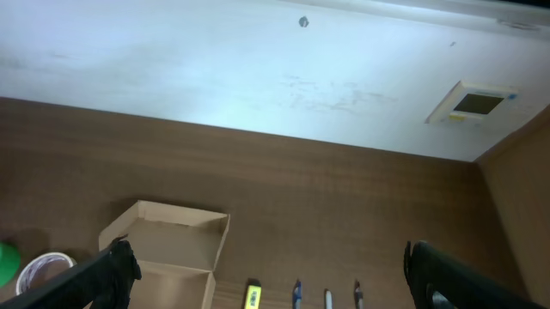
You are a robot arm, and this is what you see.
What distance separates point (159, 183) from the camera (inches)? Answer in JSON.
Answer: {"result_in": 25.9}
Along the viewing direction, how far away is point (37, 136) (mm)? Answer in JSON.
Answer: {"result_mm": 695}
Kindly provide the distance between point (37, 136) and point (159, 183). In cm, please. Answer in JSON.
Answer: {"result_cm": 34.5}
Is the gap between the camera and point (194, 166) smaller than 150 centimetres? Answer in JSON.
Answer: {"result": true}
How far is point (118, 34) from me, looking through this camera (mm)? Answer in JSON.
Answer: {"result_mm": 563}
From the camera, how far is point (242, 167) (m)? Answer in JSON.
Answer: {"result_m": 0.707}
